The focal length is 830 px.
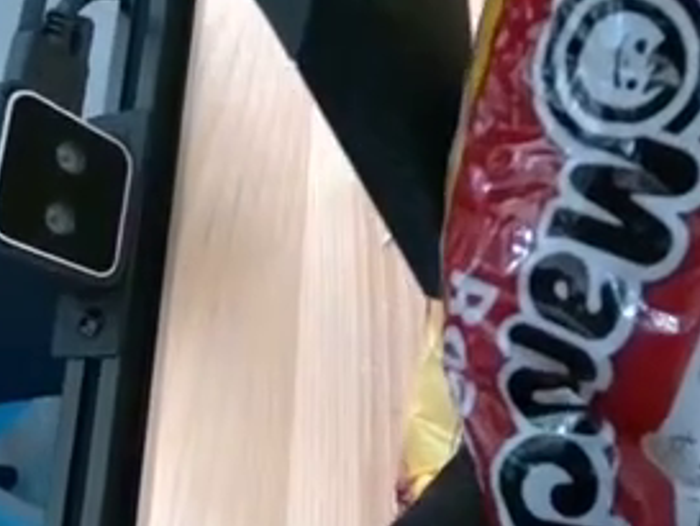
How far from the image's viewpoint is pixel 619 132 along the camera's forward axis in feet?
0.212

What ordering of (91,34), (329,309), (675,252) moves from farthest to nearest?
(91,34) → (329,309) → (675,252)

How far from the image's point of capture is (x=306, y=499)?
221 mm

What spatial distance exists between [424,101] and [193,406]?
0.575 ft

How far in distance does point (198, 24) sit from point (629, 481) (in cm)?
25.5

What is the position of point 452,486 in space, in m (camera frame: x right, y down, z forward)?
(0.010, 0.021, 0.078)

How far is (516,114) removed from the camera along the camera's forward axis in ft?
0.225

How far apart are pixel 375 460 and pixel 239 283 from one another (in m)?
0.069

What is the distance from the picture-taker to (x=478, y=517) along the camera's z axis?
7.1cm

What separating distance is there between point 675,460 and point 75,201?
203 millimetres

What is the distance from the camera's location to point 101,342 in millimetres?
254

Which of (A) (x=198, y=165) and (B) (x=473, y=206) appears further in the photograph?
(A) (x=198, y=165)

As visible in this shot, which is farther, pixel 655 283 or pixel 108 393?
pixel 108 393

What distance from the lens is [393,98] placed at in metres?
0.086

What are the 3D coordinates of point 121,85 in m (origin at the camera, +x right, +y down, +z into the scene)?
(-0.072, -0.057, 0.288)

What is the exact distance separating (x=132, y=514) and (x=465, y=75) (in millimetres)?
195

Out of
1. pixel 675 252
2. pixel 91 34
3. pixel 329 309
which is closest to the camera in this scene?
pixel 675 252

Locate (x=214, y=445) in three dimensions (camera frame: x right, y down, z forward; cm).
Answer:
(-3.7, 5.1, 23.8)

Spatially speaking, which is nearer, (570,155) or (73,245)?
(570,155)

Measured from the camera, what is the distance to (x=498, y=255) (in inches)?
2.74

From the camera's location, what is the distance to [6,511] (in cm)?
93.2

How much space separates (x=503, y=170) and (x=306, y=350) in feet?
0.558

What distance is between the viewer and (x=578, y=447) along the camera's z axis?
0.220 feet
